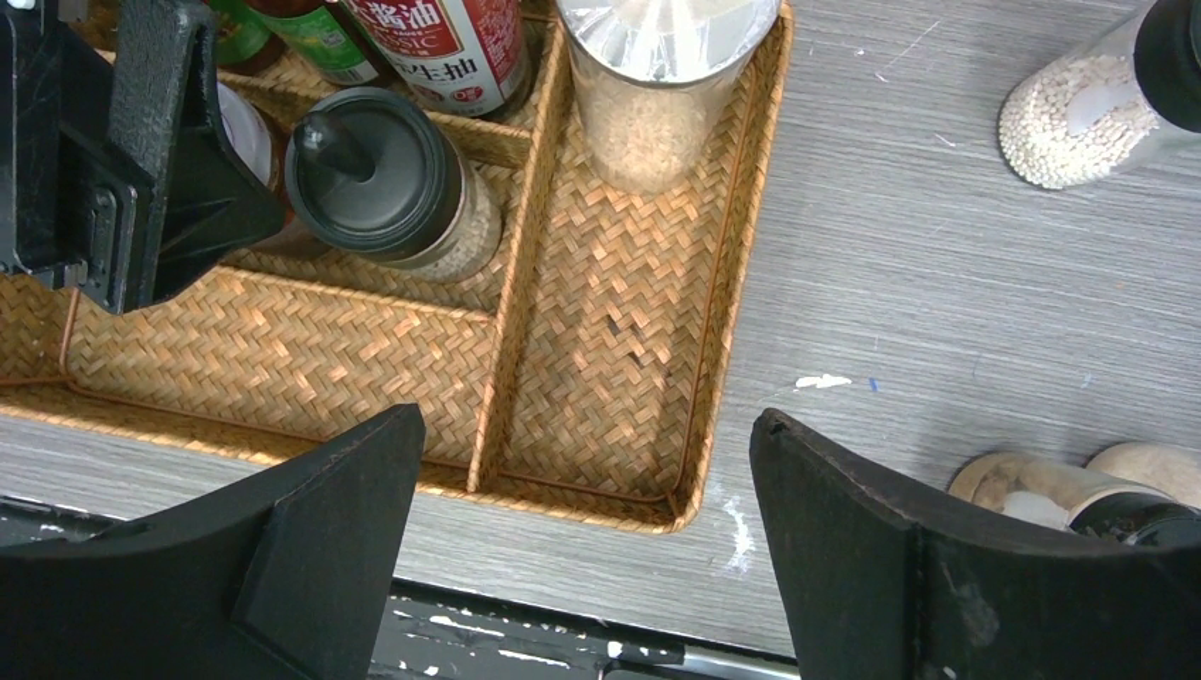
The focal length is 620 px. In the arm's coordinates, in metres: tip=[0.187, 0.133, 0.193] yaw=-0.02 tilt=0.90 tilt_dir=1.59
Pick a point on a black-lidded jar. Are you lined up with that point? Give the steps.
Black-lidded jar: pixel (390, 194)
Where the gripper would land, going straight down: (602, 390)
Offset right in the picture ≈ -0.074 m
Offset up in the picture ≈ 0.075 m
Picture right, in the arm's axes = (cos(yaw), sin(yaw)) = (cos(-0.02), sin(-0.02)) = (1.000, -0.020)
Picture up, in the arm's axes = (-sin(yaw), cos(yaw)) = (0.020, 1.000)
Move = offset right · picture right + offset up · picture up = -0.074 · (1.000, -0.020) + 0.075 · (0.020, 1.000) = (-0.072, 0.076) m
Target = tip + move = (0.187, 0.133) + (-0.072, 0.076) = (0.115, 0.209) m
Length of the move = √((-0.072)² + 0.076²) = 0.105 m
Lined up (within 0.02 m)? 0.105 ≥ 0.02, so no
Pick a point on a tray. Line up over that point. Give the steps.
Tray: pixel (557, 357)
Where the gripper would land, going straight down: (602, 390)
Offset right in the picture ≈ -0.024 m
Offset up in the picture ≈ 0.018 m
Picture right, in the arm's axes = (cos(yaw), sin(yaw)) = (cos(-0.02), sin(-0.02)) = (1.000, -0.020)
Picture up, in the arm's axes = (-sin(yaw), cos(yaw)) = (0.020, 1.000)
Move = offset right · picture right + offset up · picture up = -0.024 · (1.000, -0.020) + 0.018 · (0.020, 1.000) = (-0.024, 0.018) m
Target = tip + move = (0.187, 0.133) + (-0.024, 0.018) = (0.163, 0.151) m
Length of the move = √((-0.024)² + 0.018²) = 0.030 m
Lined up already (within 0.02 m)? 0.030 ≥ 0.02, so no
